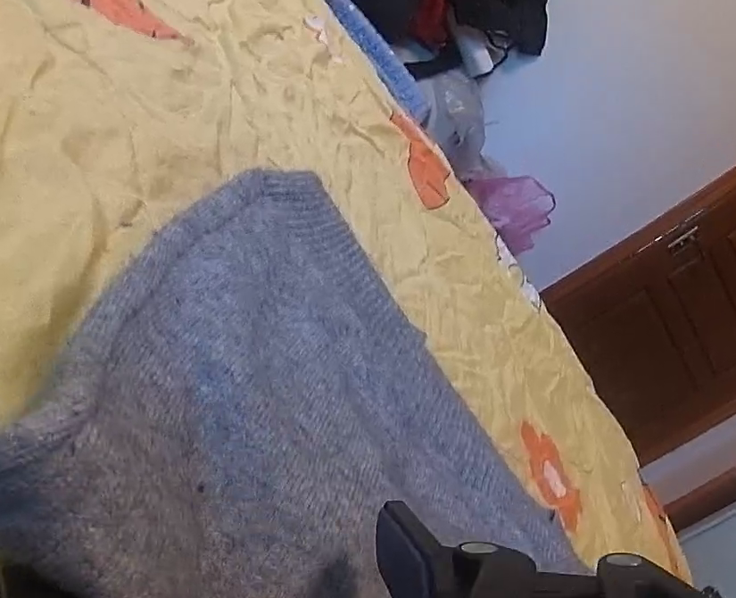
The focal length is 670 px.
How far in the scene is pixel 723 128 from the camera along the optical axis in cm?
220.5

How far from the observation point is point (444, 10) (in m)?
1.781

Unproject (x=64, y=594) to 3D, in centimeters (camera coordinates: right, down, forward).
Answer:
(-4.2, 4.2, 8.1)

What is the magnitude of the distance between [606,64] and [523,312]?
75.72 inches

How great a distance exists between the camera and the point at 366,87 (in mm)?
631

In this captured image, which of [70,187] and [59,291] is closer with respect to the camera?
[59,291]

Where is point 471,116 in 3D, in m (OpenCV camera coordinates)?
(0.315, -0.539, 1.923)

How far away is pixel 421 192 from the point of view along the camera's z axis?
594 mm

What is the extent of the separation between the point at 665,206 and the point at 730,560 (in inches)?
56.16

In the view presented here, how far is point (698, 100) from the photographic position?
2.197 m

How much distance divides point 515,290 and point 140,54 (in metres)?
0.486

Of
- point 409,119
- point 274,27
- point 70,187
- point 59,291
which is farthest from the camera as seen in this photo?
point 409,119

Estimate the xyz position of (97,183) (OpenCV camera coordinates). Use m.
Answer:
(-0.090, -0.041, 0.212)

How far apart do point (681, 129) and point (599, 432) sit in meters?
1.936

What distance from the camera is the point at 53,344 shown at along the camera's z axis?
158 millimetres

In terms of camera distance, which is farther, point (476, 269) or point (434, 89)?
point (434, 89)

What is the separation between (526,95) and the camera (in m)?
2.316

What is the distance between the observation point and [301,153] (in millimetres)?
404

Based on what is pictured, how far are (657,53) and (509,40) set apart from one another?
0.586 m

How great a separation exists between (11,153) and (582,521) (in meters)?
0.484

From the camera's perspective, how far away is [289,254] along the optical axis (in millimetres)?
268

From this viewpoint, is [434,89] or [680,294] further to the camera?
[680,294]

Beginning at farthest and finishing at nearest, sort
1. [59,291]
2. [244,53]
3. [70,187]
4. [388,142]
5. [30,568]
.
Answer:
[388,142], [244,53], [70,187], [59,291], [30,568]
